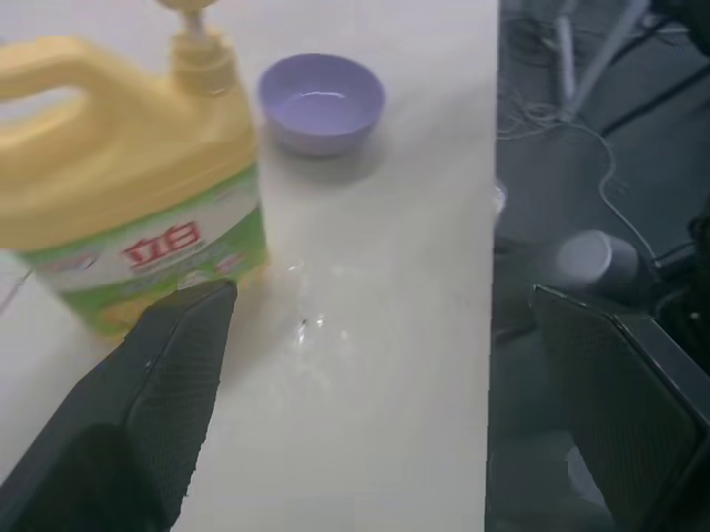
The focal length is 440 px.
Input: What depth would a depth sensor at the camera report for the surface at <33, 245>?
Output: 18.5 cm
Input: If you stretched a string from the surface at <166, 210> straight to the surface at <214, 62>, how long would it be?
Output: 7.2 cm
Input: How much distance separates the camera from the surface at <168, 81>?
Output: 19.0 cm
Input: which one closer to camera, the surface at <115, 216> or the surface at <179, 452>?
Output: the surface at <179, 452>
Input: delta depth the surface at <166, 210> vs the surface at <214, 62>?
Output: 2.8 cm
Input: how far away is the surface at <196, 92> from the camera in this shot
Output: 19.1 cm
